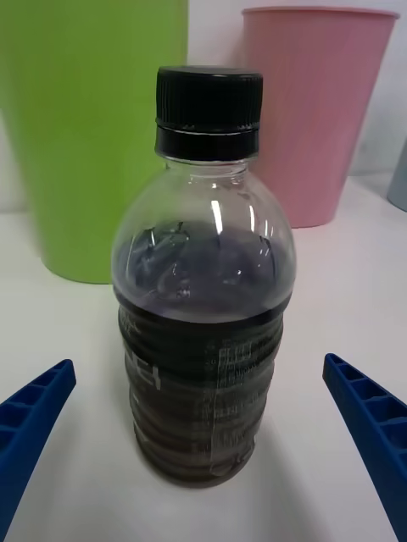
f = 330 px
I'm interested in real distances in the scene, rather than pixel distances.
| the point at [312, 30] / the point at [96, 17] distance | 208 millimeters |
| distance to the point at [26, 324] minus distance to the point at [96, 17] | 69 millimeters |
| camera range to the point at [42, 231] | 293 millimeters |
| the point at [51, 412] ↔ the point at [107, 157] distance | 183 millimeters |
| the point at [51, 412] camera distance | 123 millimeters |
| camera proximity the point at [312, 30] vs the point at [197, 268] | the point at [197, 268] |
